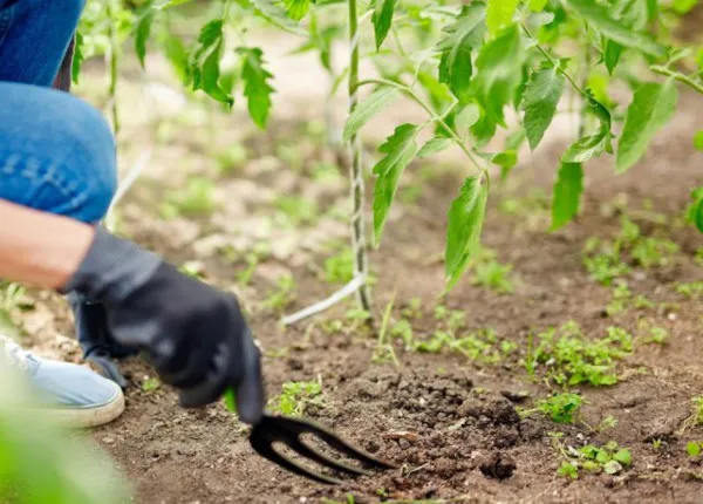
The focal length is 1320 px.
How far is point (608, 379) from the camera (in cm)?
120.0
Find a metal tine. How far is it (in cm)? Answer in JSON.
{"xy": [336, 442], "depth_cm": 98.9}
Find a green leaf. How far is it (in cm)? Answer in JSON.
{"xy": [391, 171], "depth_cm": 112.1}
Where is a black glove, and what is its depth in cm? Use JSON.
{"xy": [173, 324], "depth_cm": 89.2}
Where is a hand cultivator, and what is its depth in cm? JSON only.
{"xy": [297, 444], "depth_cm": 98.5}
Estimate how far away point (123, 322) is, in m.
0.895
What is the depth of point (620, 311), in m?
1.352
